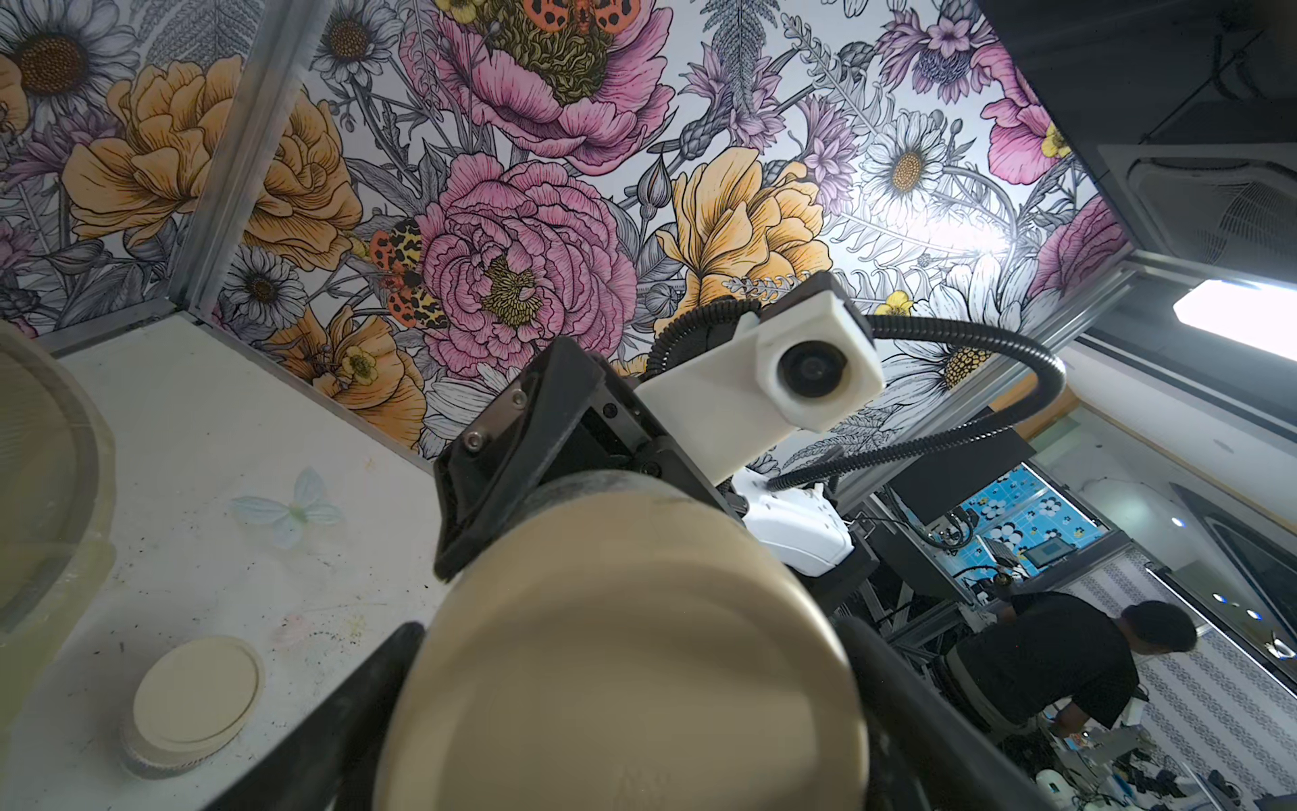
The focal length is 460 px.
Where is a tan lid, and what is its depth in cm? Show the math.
Location: (200, 691)
Opposite edges: (154, 665), (229, 740)
Span in pixels = √((229 − 154)² + (740 − 665)²) = 106 px
Actual span ≈ 7.7 cm
Distance from the camera = focal length × actual span / span in pixels = 460 × 7.7 / 106 = 33.4 cm
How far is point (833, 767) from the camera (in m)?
0.072
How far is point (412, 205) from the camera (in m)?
0.641
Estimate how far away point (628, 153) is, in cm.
61.2
